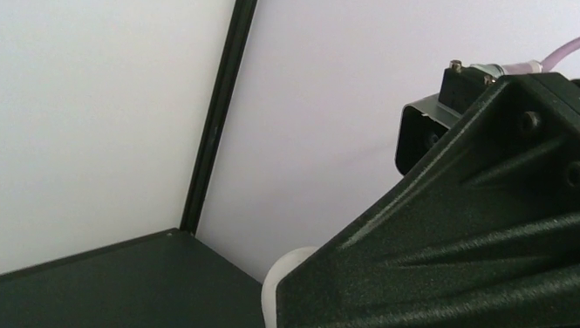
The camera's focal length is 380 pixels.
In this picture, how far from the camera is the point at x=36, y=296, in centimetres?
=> 55.3 cm
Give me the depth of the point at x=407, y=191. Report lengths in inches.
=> 3.4 in
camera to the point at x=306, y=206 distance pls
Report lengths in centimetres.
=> 72.8 cm
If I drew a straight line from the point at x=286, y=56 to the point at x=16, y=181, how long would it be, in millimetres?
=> 479 mm
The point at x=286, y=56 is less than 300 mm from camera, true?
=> No
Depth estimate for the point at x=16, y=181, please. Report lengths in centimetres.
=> 56.0 cm
